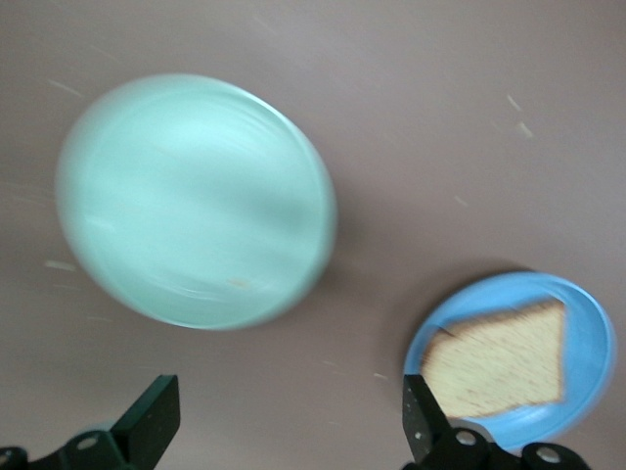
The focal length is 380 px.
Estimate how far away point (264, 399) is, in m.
0.381
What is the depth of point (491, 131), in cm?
31.1
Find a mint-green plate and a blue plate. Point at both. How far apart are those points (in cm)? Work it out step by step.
Mint-green plate: at (197, 198), depth ≈ 31.0 cm
Blue plate: at (590, 348), depth ≈ 36.5 cm
Offset in the image plane ≈ 39.0 cm
Depth offset = 36.5 - 31.0 = 5.5 cm
Distance = √(offset in the image plane² + depth offset²) = √(39.0² + 5.5²) = 39.4 cm
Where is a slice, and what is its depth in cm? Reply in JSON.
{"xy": [490, 364], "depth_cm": 35.4}
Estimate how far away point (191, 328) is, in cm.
35.2
